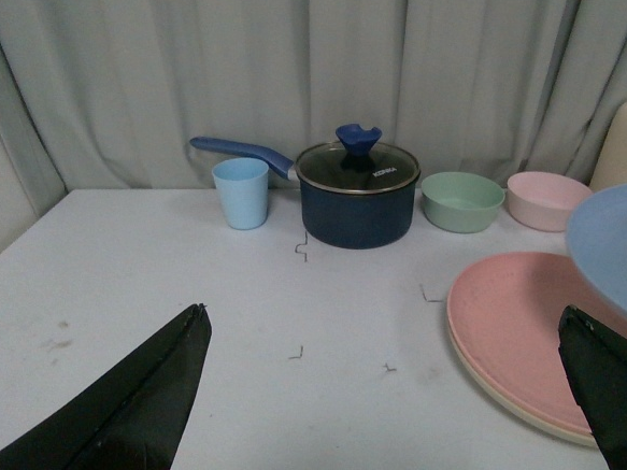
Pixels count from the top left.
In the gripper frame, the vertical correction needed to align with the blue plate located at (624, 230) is 15.9 cm down.
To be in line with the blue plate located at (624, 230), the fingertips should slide 28.5 cm to the right.
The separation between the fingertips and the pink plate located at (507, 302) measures 40.5 cm.
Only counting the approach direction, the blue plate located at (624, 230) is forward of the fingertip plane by 29.1 cm.
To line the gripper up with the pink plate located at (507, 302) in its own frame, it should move 17.5 cm to the right and 24.0 cm down.
